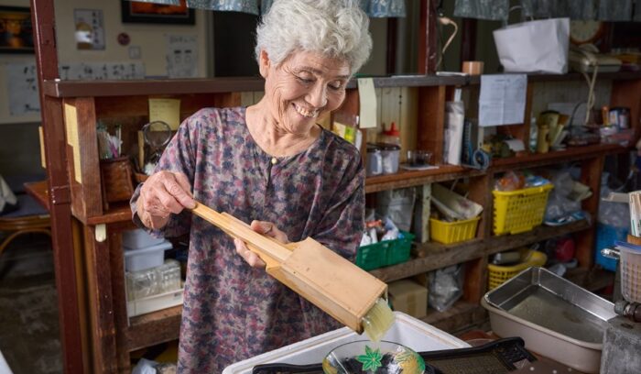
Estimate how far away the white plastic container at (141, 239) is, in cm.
240.8
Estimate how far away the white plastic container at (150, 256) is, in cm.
242.8
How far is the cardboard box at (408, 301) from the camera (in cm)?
318.8
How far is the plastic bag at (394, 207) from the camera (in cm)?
315.0
